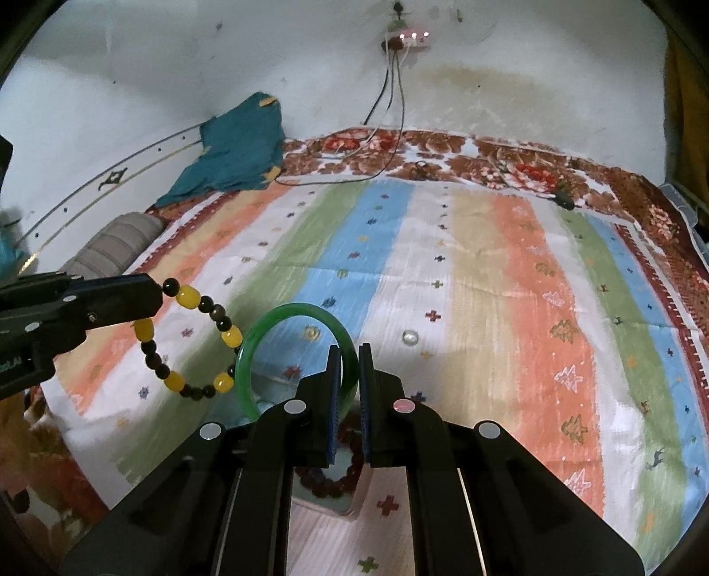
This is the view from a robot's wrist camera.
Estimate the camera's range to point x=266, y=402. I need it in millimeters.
~266 millimeters
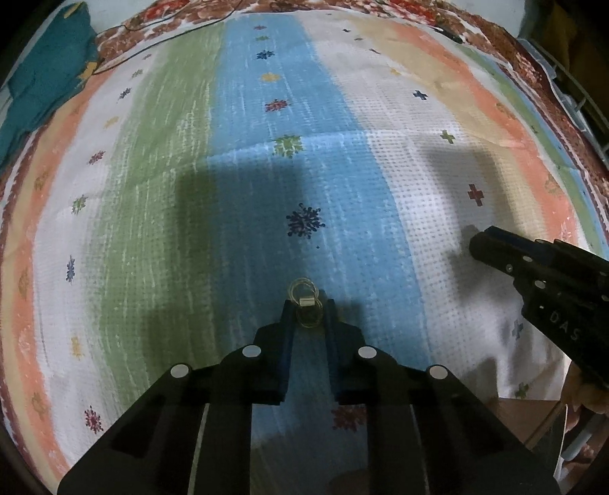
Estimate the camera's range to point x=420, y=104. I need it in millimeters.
~177 millimeters
